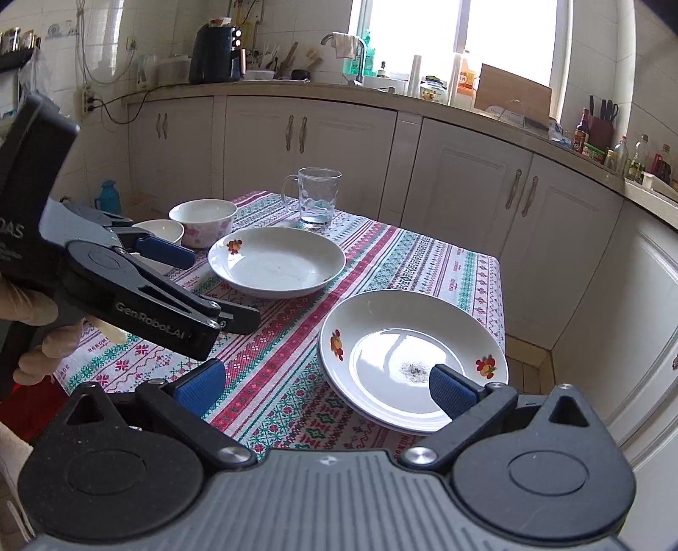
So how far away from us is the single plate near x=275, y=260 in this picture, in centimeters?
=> 45.4 cm
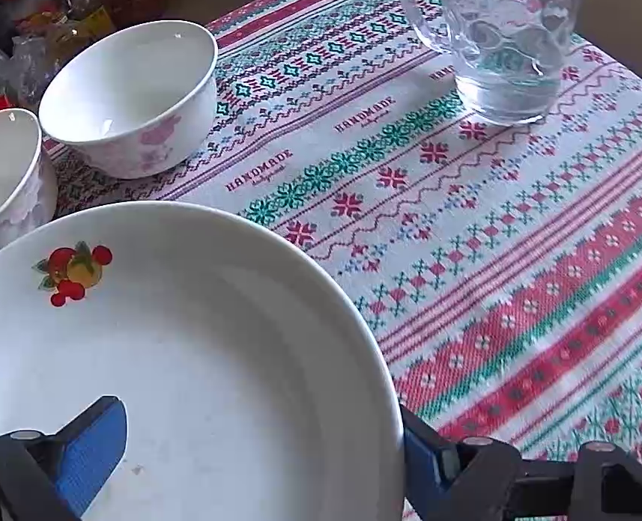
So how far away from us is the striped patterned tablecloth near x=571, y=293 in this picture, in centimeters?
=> 24.9 cm
